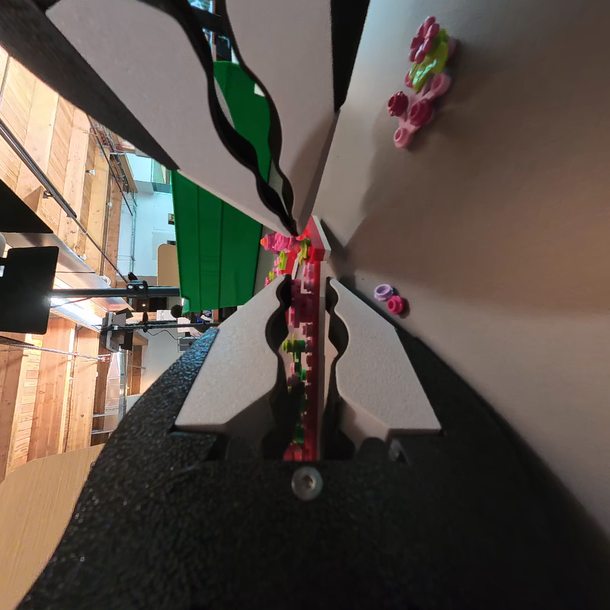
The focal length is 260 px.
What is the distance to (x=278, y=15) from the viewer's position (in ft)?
0.20

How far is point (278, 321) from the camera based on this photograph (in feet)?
0.34

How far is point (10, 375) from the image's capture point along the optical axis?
130.00 inches

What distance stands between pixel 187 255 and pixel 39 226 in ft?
1.29

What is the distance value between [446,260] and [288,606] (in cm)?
8.9

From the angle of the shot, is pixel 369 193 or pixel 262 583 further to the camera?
pixel 369 193

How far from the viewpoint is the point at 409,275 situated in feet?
0.32

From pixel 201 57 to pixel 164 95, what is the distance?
14 millimetres

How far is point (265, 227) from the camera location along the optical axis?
329 mm

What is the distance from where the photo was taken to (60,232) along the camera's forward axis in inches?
182.51

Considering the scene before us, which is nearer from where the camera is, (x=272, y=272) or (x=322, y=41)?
(x=322, y=41)

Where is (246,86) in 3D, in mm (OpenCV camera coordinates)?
(-55, -205, 241)

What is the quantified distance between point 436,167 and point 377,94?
5.7 cm

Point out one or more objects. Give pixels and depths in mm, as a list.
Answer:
- red lego plate [317, 330]: 129 mm
- white table [495, 231]: 69 mm

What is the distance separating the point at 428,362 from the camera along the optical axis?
82 mm

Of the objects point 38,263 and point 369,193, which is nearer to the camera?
point 369,193

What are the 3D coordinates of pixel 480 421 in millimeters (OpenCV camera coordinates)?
(44, 29, 65)

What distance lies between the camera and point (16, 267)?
1.549ft
